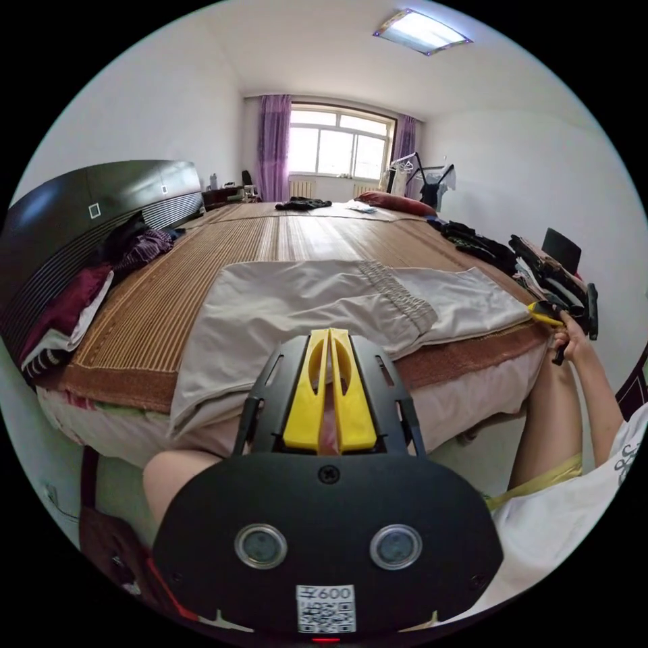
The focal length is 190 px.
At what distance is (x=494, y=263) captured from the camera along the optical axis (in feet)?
3.164

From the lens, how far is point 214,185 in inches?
97.57

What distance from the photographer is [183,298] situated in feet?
1.610

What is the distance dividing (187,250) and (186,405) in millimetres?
963

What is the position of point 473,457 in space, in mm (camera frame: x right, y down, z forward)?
(982, 852, 880)

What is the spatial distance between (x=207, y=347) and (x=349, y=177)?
6.306 m

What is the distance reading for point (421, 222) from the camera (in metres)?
1.563

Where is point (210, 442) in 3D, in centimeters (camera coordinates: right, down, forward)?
(-20.3, 19.2, 25.8)

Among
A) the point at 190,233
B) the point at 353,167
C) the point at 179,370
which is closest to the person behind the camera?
the point at 179,370

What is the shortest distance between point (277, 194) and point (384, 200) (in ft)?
13.200

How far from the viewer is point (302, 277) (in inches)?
21.89

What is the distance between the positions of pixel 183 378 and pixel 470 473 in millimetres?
1540

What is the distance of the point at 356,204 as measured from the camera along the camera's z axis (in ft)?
7.047

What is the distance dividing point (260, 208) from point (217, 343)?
6.882 ft

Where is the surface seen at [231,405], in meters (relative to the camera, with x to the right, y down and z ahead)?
(-0.153, 0.118, 0.268)

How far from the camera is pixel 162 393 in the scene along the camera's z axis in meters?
0.268

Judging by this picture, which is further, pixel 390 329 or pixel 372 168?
pixel 372 168

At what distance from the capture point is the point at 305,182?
4569 millimetres

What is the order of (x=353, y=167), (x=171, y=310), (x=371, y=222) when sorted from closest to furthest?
1. (x=171, y=310)
2. (x=371, y=222)
3. (x=353, y=167)

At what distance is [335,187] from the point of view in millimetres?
4714

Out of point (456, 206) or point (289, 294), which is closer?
point (289, 294)

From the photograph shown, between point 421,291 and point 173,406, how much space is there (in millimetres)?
731

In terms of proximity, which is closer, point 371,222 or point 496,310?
point 496,310
